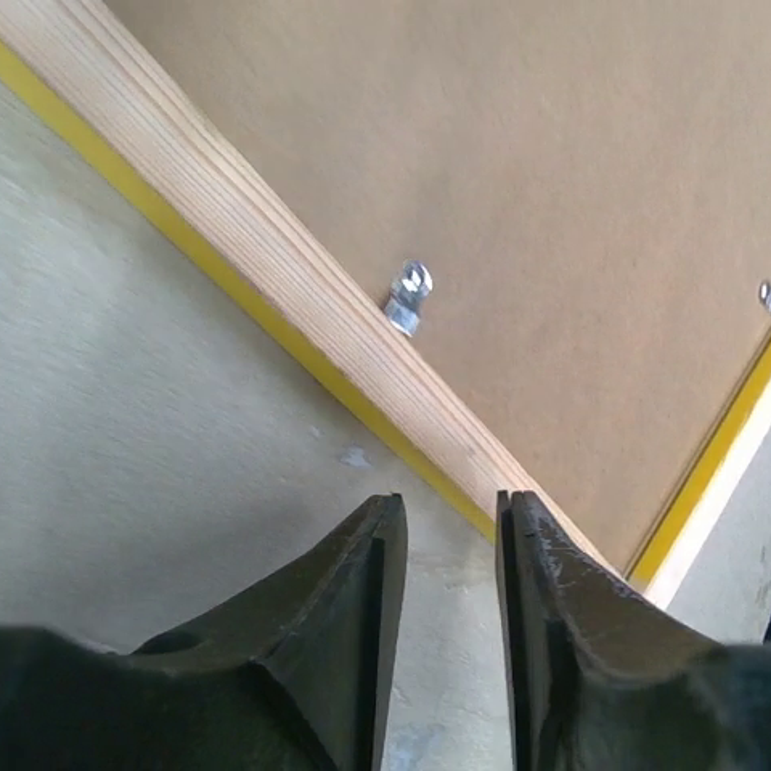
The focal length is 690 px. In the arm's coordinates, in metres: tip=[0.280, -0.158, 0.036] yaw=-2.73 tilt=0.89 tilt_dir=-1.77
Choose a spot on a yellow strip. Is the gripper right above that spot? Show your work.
Yellow strip: at (713, 453)
Going straight down, the gripper lands at: (421, 493)
Offset right in the picture ≈ 0.114 m
Offset up in the picture ≈ -0.006 m (measured in the arm's xy plane; from this camera angle, the point appears above the landing spot)
Picture right, in the arm's axes = (cos(yaw), sin(yaw)) = (cos(-2.73), sin(-2.73)) = (-0.916, -0.400)
Picture up, in the arm's axes = (-sin(yaw), cos(yaw)) = (0.400, -0.916)
Move = offset right × picture right + offset up × picture up = 0.114 × (-0.916, -0.400) + (-0.006) × (0.400, -0.916) = (-0.107, -0.040) m
New position = tip + move = (0.280, -0.158) + (-0.107, -0.040) = (0.173, -0.198) m
Distance to move = √((-0.107)² + (-0.040)²) = 0.114 m
Lined up (within 0.02 m)? 0.114 ≥ 0.02, so no
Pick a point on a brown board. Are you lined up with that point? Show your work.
Brown board: at (596, 151)
Going straight down, the gripper lands at: (421, 493)
Offset right in the picture ≈ 0.056 m
Offset up in the picture ≈ 0.083 m
Picture right, in the arm's axes = (cos(yaw), sin(yaw)) = (cos(-2.73), sin(-2.73)) = (-0.916, -0.400)
Picture up, in the arm's axes = (-sin(yaw), cos(yaw)) = (0.400, -0.916)
Move = offset right × picture right + offset up × picture up = 0.056 × (-0.916, -0.400) + 0.083 × (0.400, -0.916) = (-0.018, -0.098) m
New position = tip + move = (0.280, -0.158) + (-0.018, -0.098) = (0.262, -0.256) m
Distance to move = √((-0.018)² + (-0.098)²) = 0.100 m
Lined up (within 0.02 m)? 0.100 ≥ 0.02, so no
